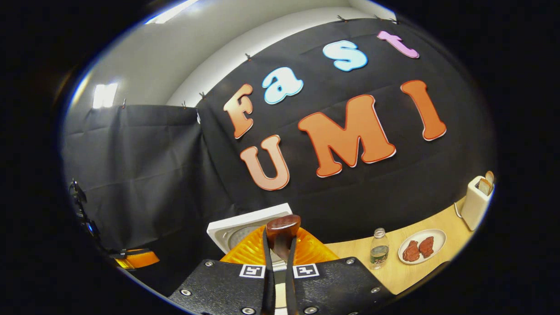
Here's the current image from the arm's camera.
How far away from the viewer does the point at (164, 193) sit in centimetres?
61.3

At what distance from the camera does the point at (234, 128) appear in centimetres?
88.3

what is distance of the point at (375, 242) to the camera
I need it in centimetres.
26.9

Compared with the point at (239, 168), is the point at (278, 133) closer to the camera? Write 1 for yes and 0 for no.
1

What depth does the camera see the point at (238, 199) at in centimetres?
94.2

